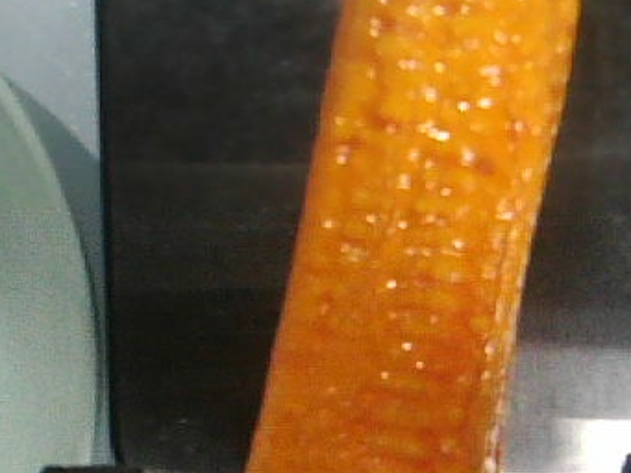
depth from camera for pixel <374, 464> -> 12.7cm
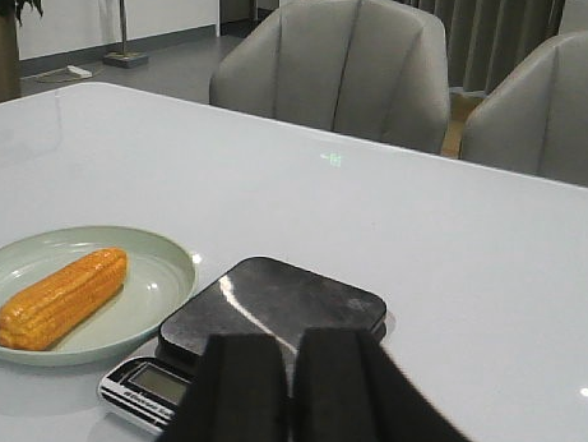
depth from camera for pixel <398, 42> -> 118.6cm
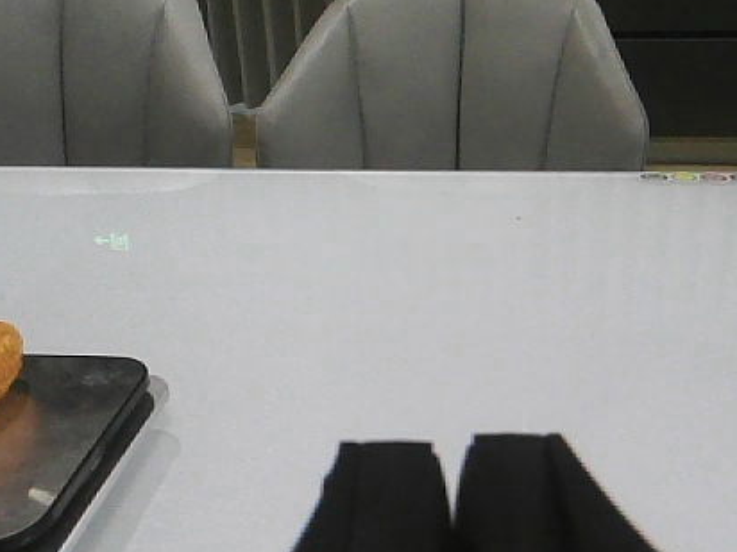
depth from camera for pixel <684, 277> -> 62.3cm
